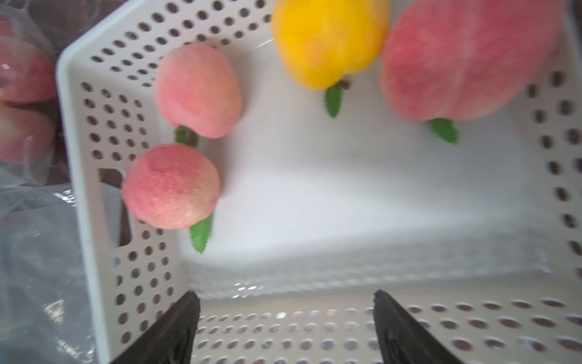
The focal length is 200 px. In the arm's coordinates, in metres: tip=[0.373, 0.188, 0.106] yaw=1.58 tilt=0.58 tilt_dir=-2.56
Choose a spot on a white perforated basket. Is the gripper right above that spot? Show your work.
White perforated basket: at (356, 207)
Where the gripper would land: (320, 245)
Gap right in the image ≈ 0.030 m
Gap up in the image ≈ 0.033 m
Image right, in the arm's axes = (cos(yaw), sin(yaw)) = (cos(1.58), sin(1.58)) = (-0.009, 1.000)
Image up, in the arm's axes = (-sin(yaw), cos(yaw)) = (-1.000, -0.009)
Move = gap right × image right + gap up × image up = 0.030 × (-0.009, 1.000) + 0.033 × (-1.000, -0.009) = (-0.033, 0.030) m
New position = tip + move = (0.373, 0.188) + (-0.033, 0.030) = (0.340, 0.218) m
Length of the move = √((-0.033)² + 0.030²) = 0.045 m
Lined up (within 0.02 m)? 0.045 ≥ 0.02, so no
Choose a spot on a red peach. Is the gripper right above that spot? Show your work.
Red peach: at (170, 187)
Where the gripper would land: (320, 245)
Gap right in the image ≈ -0.106 m
Gap up in the image ≈ 0.048 m
Image right, in the arm's axes = (cos(yaw), sin(yaw)) = (cos(1.58), sin(1.58)) = (-0.009, 1.000)
Image up, in the arm's axes = (-sin(yaw), cos(yaw)) = (-1.000, -0.009)
Move = gap right × image right + gap up × image up = -0.106 × (-0.009, 1.000) + 0.048 × (-1.000, -0.009) = (-0.047, -0.106) m
New position = tip + move = (0.373, 0.188) + (-0.047, -0.106) = (0.326, 0.082) m
Length of the move = √((-0.047)² + (-0.106)²) = 0.116 m
Lined up (within 0.02 m)? 0.116 ≥ 0.02, so no
